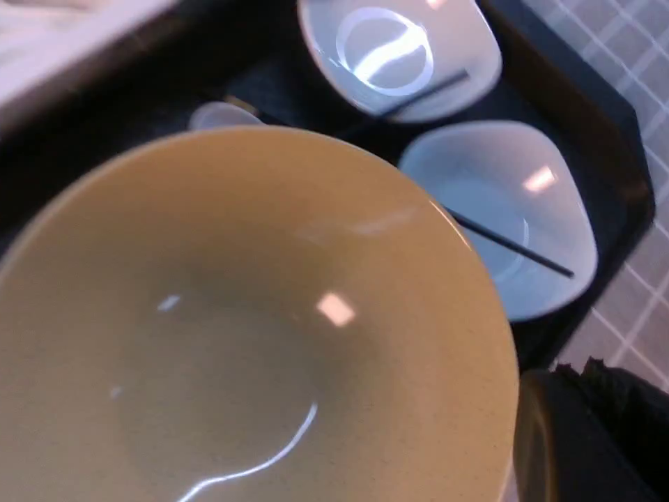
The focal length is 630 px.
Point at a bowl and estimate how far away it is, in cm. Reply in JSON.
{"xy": [489, 166], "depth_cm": 40.9}
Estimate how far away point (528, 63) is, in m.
0.437
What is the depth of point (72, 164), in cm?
32.7
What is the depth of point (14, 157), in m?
0.318
